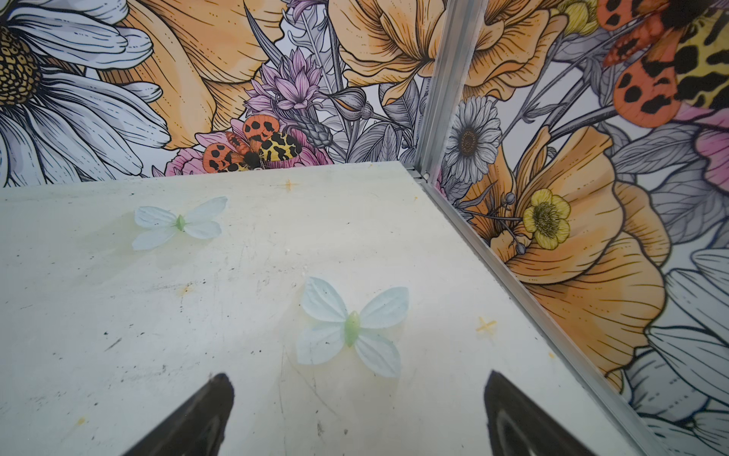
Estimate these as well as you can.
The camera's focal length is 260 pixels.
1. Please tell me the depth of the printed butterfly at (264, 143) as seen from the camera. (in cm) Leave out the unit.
40.0
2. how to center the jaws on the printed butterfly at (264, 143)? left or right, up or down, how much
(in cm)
left: 14.3 and up: 3.1
